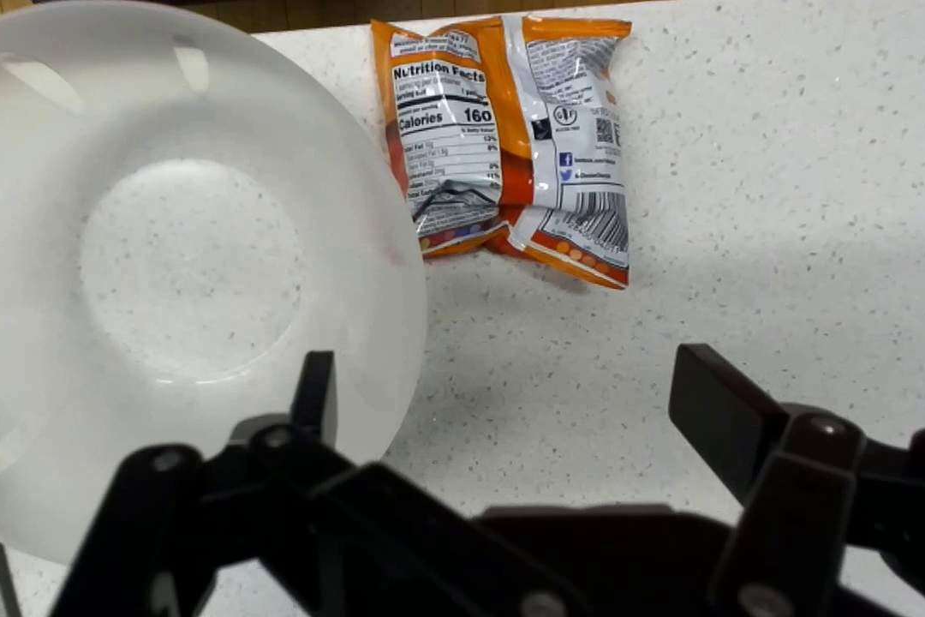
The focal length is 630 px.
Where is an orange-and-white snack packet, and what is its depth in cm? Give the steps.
Location: (497, 92)
Endpoints: (389, 150), (620, 152)
Apparent size = √((620 − 389)² + (152 − 150)²) = 231 px
True size ≈ 9.7 cm
Depth = focal length × true size / apparent size = 630 × 9.7 / 231 = 26.5 cm
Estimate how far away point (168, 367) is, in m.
0.305
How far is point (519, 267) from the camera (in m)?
0.311
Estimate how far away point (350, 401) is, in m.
0.268
